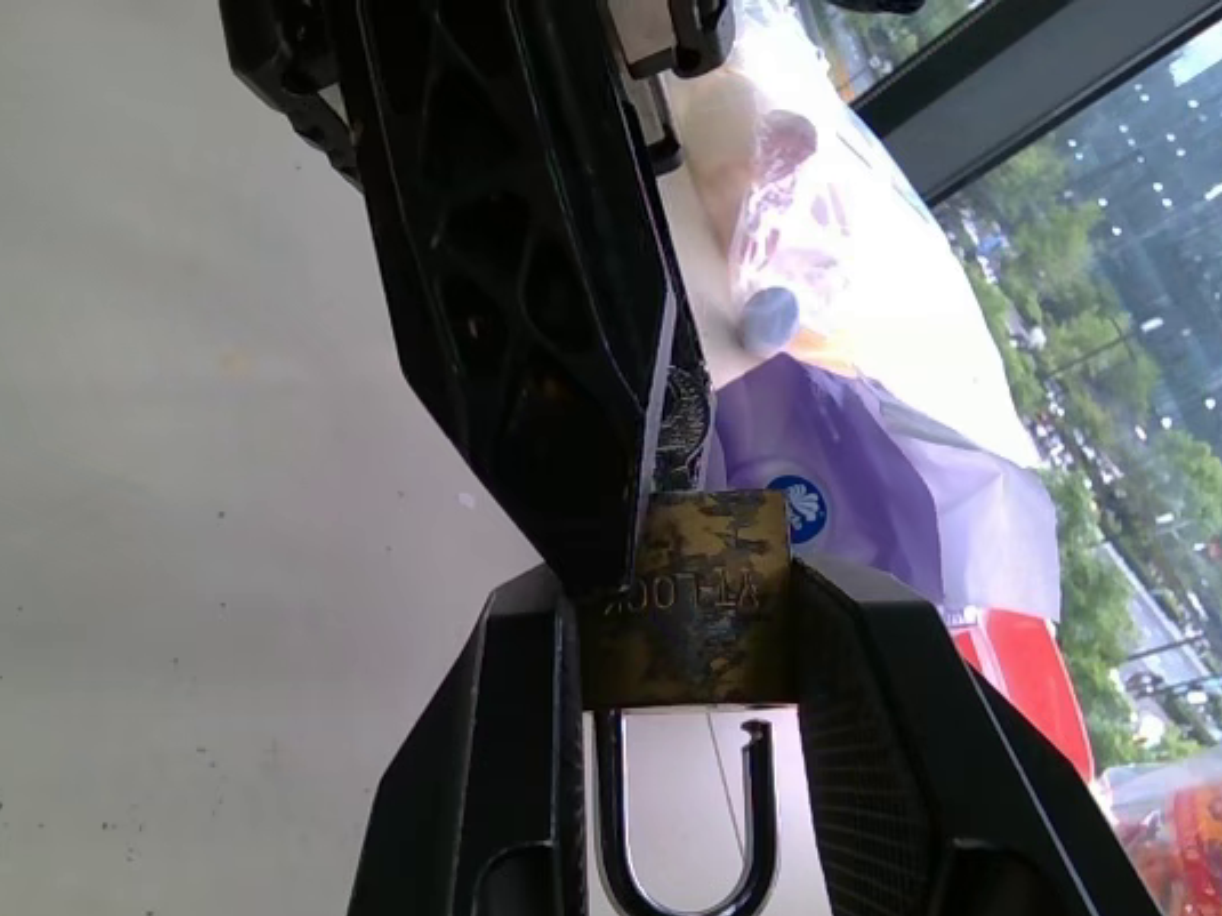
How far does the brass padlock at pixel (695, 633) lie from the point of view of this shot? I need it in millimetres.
92
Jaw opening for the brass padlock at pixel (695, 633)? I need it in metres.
0.022
